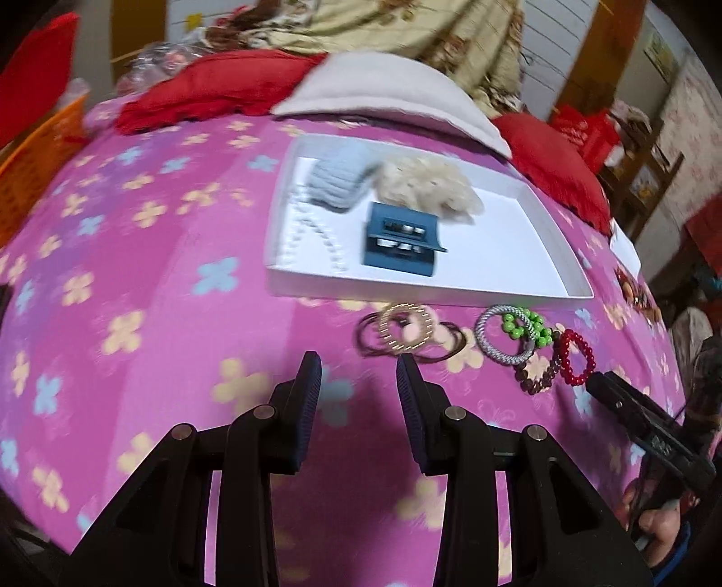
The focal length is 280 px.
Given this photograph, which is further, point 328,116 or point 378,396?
point 328,116

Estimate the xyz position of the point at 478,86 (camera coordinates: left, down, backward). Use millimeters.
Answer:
(-470, -807, -775)

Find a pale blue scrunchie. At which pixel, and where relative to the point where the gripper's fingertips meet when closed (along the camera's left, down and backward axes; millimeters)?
(339, 179), offset (16, -137, -99)

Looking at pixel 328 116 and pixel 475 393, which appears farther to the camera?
pixel 328 116

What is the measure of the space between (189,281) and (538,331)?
30.0 centimetres

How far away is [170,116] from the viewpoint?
32.2 centimetres

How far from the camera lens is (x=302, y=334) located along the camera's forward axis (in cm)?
18.6

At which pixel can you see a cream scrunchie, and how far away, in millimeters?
[429, 185], 250 millimeters

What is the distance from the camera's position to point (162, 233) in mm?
209

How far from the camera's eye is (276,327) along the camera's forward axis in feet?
0.608

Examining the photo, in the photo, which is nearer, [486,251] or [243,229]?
[243,229]

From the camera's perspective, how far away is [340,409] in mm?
163

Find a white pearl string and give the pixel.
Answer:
[326,241]

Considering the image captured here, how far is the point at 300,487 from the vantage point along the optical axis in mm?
131

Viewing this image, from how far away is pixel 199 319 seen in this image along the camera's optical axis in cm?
17.5

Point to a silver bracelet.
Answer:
(501, 341)

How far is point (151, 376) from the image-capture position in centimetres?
14.4

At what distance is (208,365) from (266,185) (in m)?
0.194

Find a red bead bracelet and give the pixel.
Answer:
(578,357)

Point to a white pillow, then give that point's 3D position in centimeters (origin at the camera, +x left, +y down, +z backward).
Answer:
(384, 86), at (-4.5, -34.3, -36.1)

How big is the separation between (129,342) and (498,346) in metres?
0.292

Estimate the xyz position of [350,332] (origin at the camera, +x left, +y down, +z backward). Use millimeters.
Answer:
(5, 26, -194)
